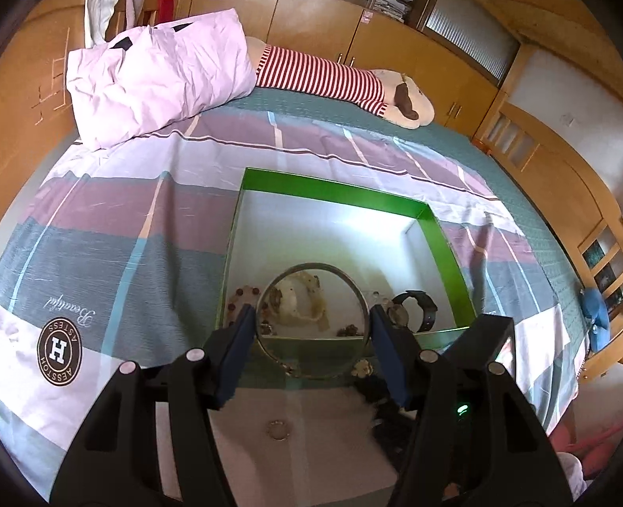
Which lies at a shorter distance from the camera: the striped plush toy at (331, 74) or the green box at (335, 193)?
The green box.

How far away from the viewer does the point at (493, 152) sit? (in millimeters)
1164 mm.

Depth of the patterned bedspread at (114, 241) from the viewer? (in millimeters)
243 mm.

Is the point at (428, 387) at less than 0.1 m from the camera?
Yes.

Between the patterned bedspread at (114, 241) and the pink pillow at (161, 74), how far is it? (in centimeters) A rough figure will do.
38 cm.

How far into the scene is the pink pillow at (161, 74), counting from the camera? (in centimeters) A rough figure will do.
34 cm.

